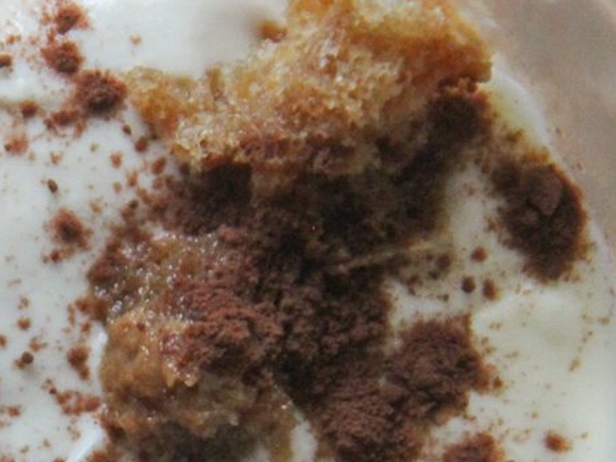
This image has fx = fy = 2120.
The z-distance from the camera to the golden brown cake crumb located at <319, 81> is one hundred forty-three millimetres.
